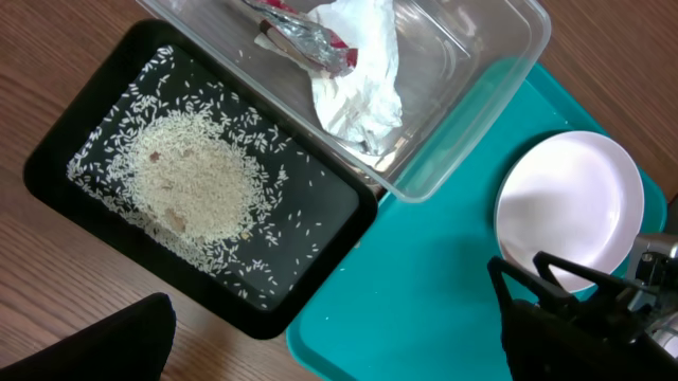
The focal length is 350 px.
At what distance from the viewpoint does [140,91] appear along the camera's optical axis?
0.324 m

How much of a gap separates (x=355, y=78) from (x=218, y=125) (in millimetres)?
140

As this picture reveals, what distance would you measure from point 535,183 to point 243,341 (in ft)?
1.220

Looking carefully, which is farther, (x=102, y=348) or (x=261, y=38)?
(x=261, y=38)

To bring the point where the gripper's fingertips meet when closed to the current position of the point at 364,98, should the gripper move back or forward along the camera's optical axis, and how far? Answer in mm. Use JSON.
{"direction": "forward", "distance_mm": 226}

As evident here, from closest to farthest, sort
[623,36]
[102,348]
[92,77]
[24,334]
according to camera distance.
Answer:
[102,348]
[92,77]
[24,334]
[623,36]

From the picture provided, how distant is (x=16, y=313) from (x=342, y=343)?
333mm

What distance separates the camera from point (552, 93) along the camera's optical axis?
37.2cm

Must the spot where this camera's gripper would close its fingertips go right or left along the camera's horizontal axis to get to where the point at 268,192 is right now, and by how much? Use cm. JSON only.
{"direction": "left", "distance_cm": 7.3}

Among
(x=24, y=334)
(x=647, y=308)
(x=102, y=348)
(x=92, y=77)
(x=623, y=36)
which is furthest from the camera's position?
(x=623, y=36)

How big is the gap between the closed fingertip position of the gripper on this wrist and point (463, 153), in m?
0.208

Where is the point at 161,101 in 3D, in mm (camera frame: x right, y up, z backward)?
(-171, 87, -327)

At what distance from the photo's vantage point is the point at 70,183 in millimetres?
328

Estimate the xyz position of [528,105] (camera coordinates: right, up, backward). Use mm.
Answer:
(208, 96, -379)

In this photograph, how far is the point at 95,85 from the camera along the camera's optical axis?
31.6 centimetres

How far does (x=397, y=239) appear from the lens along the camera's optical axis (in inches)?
15.00

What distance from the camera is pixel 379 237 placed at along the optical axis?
0.378m

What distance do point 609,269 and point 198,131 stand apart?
48.9 centimetres

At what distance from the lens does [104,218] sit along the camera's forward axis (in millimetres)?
335

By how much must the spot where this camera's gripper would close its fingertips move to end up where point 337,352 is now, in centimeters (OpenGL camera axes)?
(-0.3, -15.0, -29.6)

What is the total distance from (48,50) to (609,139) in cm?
57.0

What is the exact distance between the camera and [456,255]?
0.394 metres

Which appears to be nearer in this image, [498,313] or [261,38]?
[261,38]

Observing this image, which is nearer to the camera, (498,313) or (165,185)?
(165,185)

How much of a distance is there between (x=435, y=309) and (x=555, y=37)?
33.4 centimetres

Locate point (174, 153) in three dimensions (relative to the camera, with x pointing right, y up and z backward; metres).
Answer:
(-0.162, 0.037, -0.335)

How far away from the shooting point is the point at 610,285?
0.982 ft
